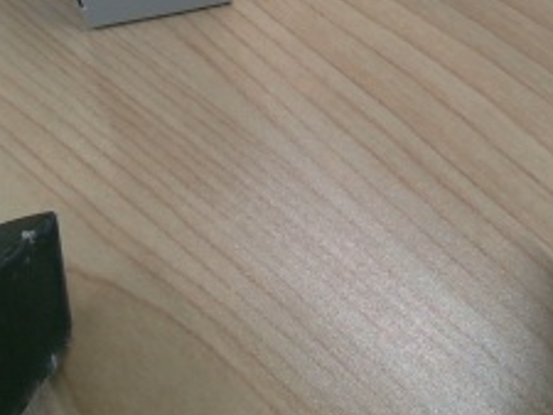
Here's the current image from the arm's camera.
### How much extra distance from the camera does the spot at (84, 185) have compared with the spot at (47, 335)?
about 1.3 inches

### I want the one farther from the camera, the spot at (337, 406) or the spot at (475, 11).
the spot at (475, 11)

### how far between the spot at (377, 185) and the spot at (47, 335)
about 2.6 inches

### how far past the spot at (377, 185) is the spot at (546, 8), depth-wise
about 0.8 inches

### Camera-to-spot at (101, 313) range?
about 3.9 inches

